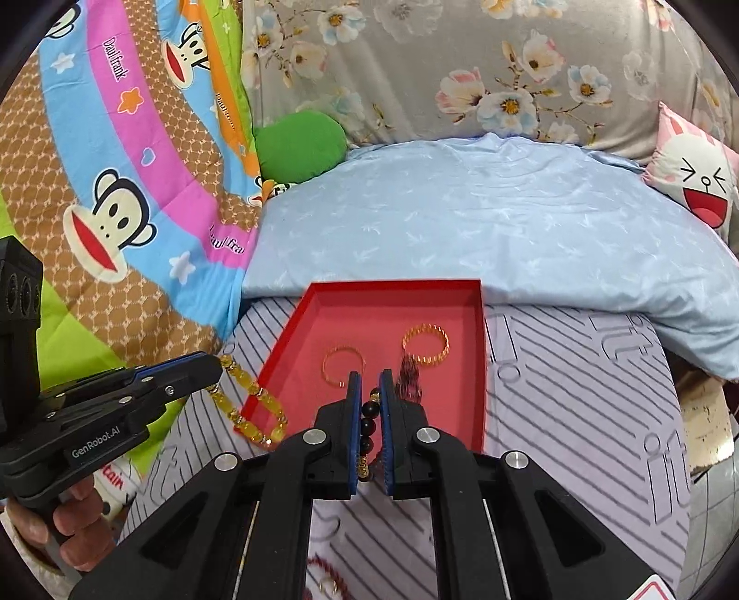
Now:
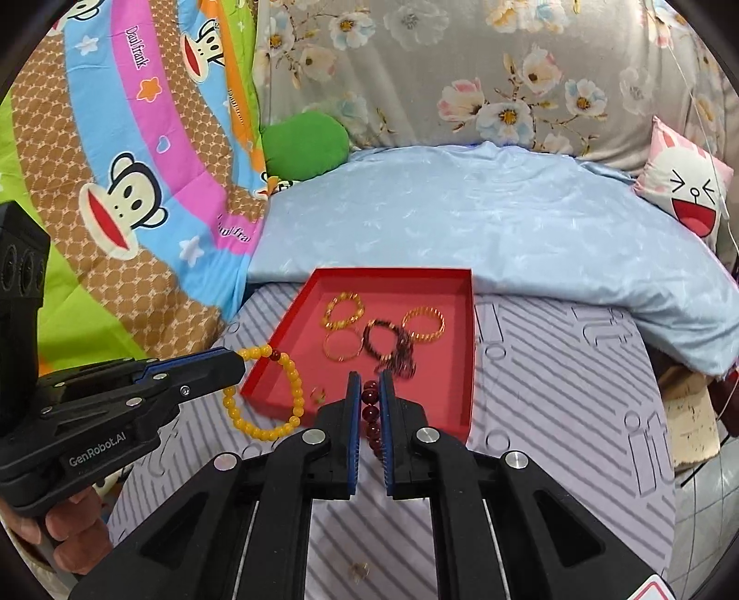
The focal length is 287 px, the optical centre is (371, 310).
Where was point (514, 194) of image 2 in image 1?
[521, 189]
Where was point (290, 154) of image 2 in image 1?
[284, 156]
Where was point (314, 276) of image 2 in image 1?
[310, 291]
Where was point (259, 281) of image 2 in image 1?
[254, 296]
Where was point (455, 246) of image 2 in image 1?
[461, 251]
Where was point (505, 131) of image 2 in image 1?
[508, 122]
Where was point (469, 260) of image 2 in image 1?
[478, 267]
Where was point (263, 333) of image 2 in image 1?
[259, 353]
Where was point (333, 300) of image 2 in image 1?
[331, 317]
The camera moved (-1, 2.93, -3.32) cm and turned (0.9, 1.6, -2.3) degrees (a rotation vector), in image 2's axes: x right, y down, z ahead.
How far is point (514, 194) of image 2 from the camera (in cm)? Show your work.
Same point in image 1: (521, 189)
Lens distortion: too large to triangulate
Estimated depth ≈ 59.3 cm
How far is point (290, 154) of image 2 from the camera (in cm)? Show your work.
Same point in image 1: (284, 156)
Lens distortion: too large to triangulate
Estimated depth ≈ 86.0 cm
